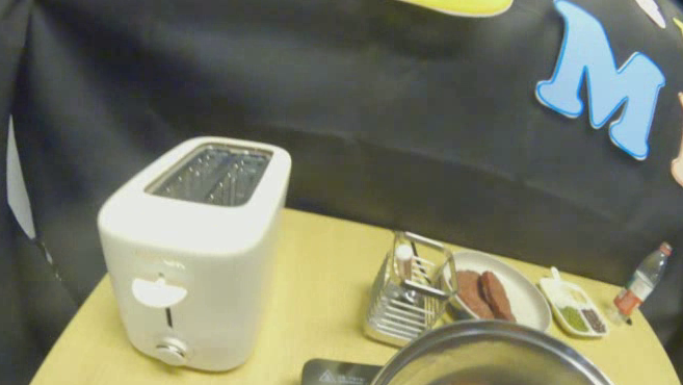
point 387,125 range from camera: 53.9 cm
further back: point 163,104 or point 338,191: Point 338,191
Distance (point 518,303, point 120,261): 55.0 cm
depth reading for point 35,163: 45.2 cm
